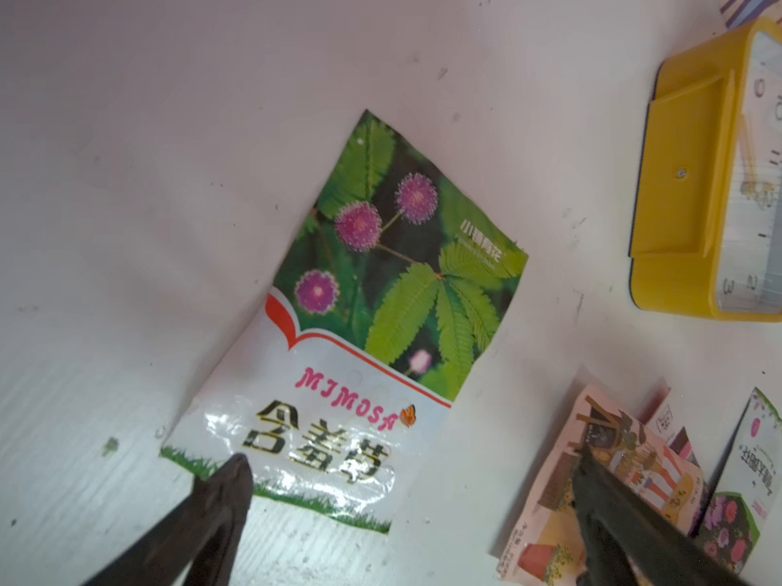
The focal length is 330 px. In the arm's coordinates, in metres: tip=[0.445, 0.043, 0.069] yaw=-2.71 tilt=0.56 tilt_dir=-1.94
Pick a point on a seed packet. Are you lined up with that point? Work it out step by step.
Seed packet: pixel (329, 393)
Where the gripper would land: (357, 400)
Gap right in the picture: about -0.012 m
Gap up in the picture: about 0.005 m
Picture right, in the arm's axes = (cos(yaw), sin(yaw)) = (cos(-2.71), sin(-2.71)) = (-0.908, -0.418)
Picture up, in the arm's axes = (-sin(yaw), cos(yaw)) = (0.418, -0.908)
Move = gap right * picture right + gap up * picture up = -0.012 * (-0.908, -0.418) + 0.005 * (0.418, -0.908) = (0.013, 0.000) m
New position = tip + move = (0.445, 0.043) + (0.013, 0.000) = (0.458, 0.043) m
Length of the move = sqrt(0.013^2 + 0.000^2) = 0.013 m
Lined up (within 0.02 m)? 0.013 < 0.02, so yes
